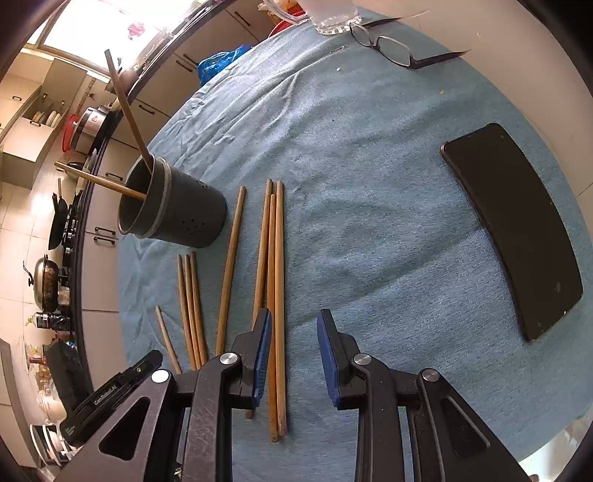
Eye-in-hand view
Between pixel [300, 397] and pixel [374, 388], the nearer to the camera turns out to be pixel [374, 388].
The camera's distance to pixel [205, 342] comes out to 0.228m.
From the lens, pixel [211, 145] is about 0.285m away.
The straight-line distance between pixel [205, 342] and pixel [300, 397] is 0.123m.
Between pixel [469, 176] and pixel [311, 411], the lens is nearest to pixel [469, 176].
The 3D distance between pixel [211, 145] and pixel [128, 145] comes to 1.474m.
